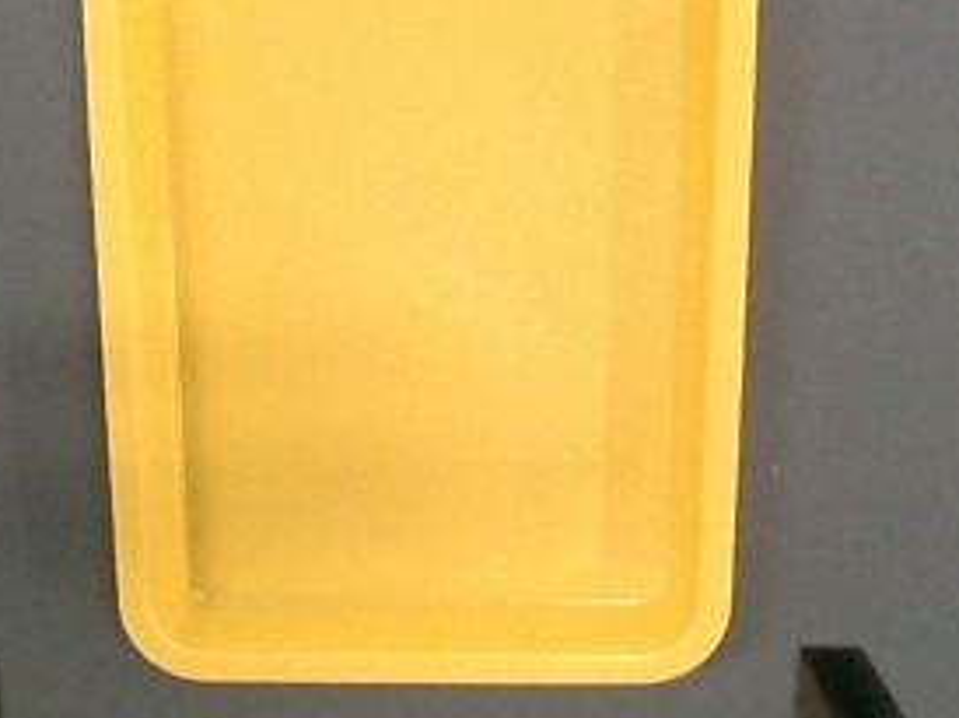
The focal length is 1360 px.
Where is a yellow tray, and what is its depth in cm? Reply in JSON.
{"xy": [414, 285], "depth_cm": 58.3}
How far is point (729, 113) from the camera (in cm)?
53.6
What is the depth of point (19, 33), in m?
0.566
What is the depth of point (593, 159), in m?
0.569
